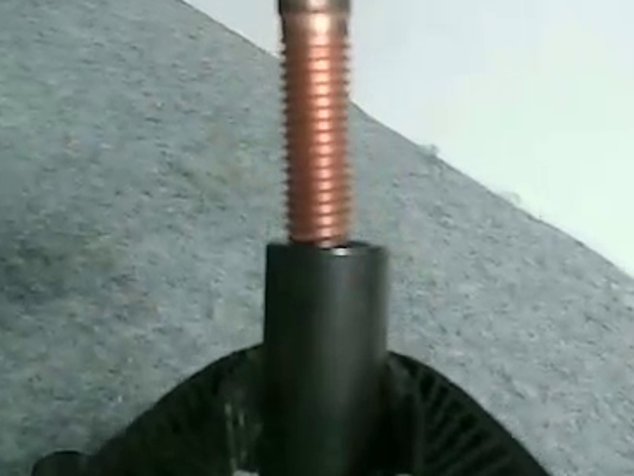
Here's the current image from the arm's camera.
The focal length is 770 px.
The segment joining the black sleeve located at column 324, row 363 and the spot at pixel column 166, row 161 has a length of thirty-one centimetres.
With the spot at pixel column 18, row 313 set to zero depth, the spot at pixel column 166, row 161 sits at twelve centimetres.
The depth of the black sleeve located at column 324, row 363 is twelve centimetres.
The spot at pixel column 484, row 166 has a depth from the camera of fifty centimetres.
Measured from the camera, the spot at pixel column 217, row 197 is forty centimetres away.
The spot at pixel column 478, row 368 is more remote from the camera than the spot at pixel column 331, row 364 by twenty-three centimetres.
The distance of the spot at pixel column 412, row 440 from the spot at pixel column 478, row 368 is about twenty-four centimetres.
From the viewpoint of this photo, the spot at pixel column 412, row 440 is eleven centimetres away.
